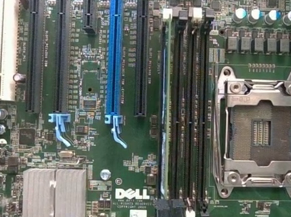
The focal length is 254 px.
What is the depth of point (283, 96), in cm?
19.6
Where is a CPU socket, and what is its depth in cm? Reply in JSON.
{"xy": [263, 126], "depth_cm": 20.0}
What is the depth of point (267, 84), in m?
0.201
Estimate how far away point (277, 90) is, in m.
0.198
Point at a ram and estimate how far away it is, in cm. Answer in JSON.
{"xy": [164, 104], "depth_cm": 18.1}
